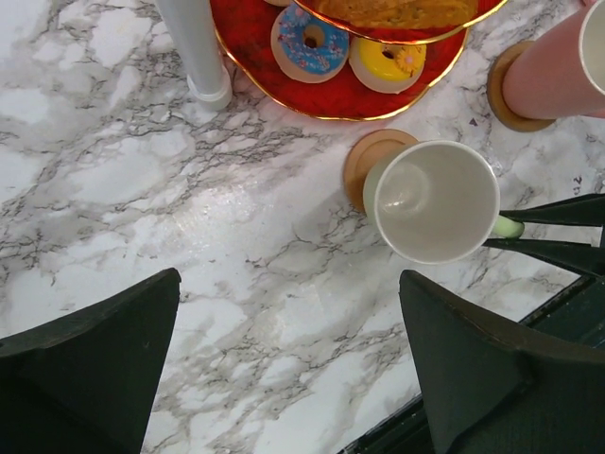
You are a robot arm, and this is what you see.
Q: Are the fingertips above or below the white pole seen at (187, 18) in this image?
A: In the image, the fingertips are below the white pole seen at (187, 18).
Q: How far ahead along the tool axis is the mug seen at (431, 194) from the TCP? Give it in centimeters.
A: 14 centimeters from the fingertips.
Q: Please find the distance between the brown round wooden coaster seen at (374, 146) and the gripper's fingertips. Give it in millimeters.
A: About 244 millimeters straight-line.
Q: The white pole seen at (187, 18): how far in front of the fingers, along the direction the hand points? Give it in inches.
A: 4 inches in the pointing direction.
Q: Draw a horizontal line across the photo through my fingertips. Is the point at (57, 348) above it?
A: No.
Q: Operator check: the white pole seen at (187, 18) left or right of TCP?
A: Left for the white pole seen at (187, 18).
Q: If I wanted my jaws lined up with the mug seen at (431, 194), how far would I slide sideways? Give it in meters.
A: About 0.11 meters right, I think.
